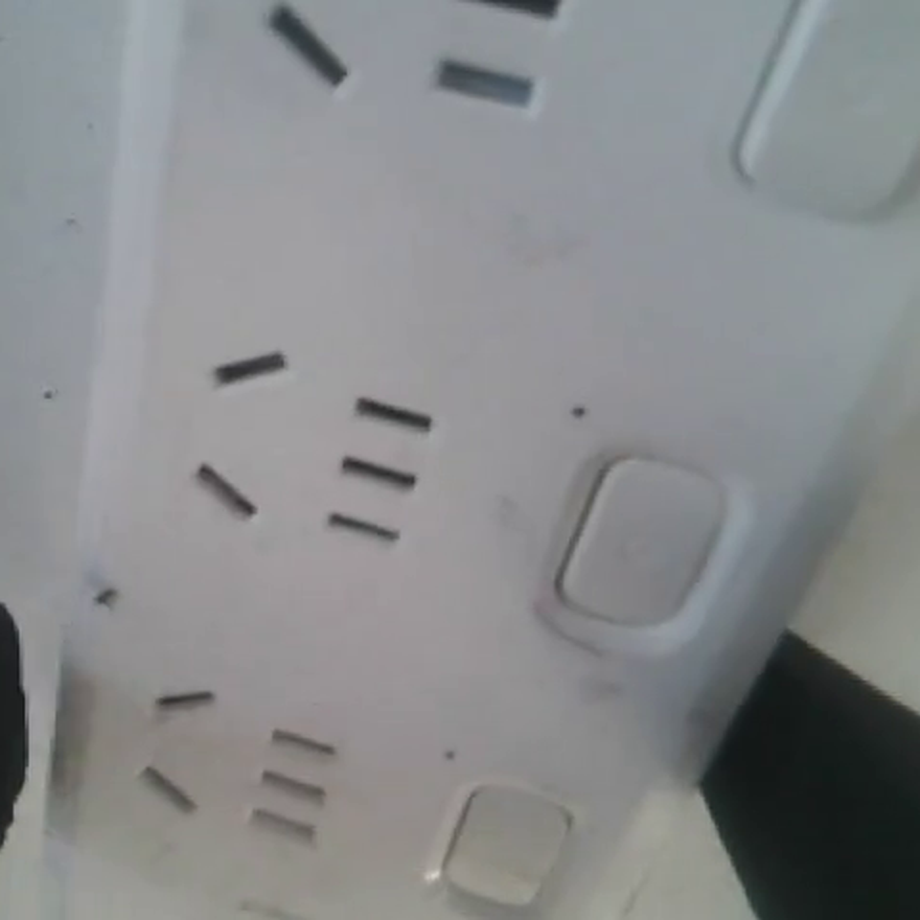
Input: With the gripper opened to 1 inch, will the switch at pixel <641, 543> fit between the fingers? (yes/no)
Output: yes
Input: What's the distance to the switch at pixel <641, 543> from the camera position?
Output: Looks like 0.085 meters.
